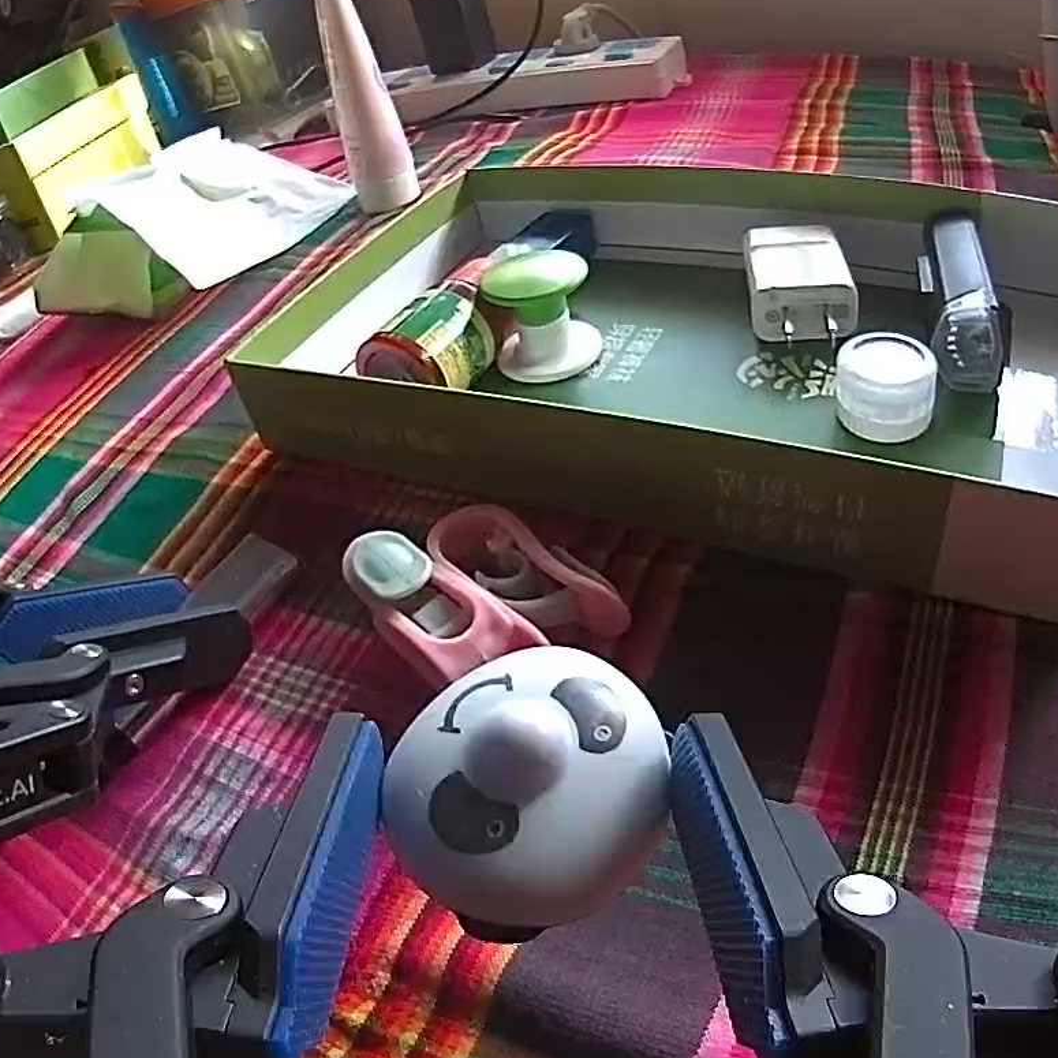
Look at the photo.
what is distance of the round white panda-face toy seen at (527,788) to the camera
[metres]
0.11 m.
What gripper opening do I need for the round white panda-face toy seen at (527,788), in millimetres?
43 mm.
